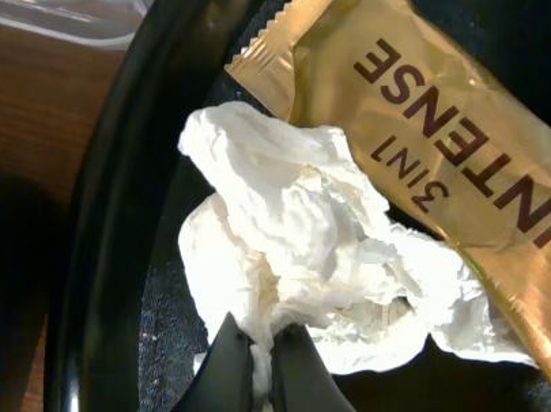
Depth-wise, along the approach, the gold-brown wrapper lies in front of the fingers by 0.03 meters.
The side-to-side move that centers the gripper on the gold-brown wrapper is 0.02 meters to the right.
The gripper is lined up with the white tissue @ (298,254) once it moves 0.01 meters to the right and 0.02 meters up.
